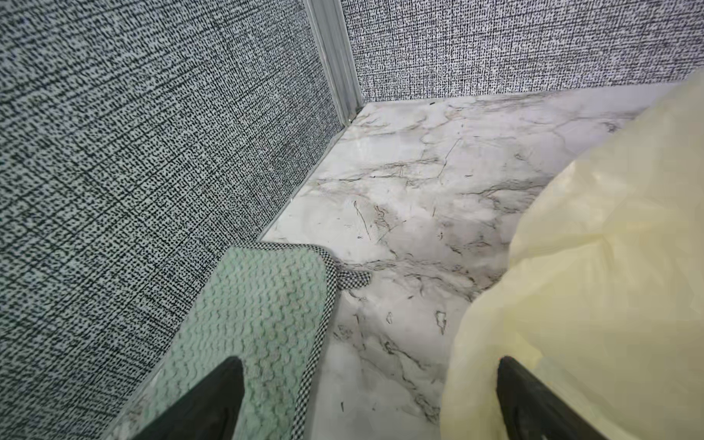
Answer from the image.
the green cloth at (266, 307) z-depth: 20.6 centimetres
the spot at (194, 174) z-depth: 29.1 centimetres
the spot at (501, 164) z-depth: 26.6 centimetres
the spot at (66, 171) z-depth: 20.9 centimetres
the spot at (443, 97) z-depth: 43.1 centimetres
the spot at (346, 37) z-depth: 43.5 centimetres
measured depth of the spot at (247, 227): 35.6 centimetres
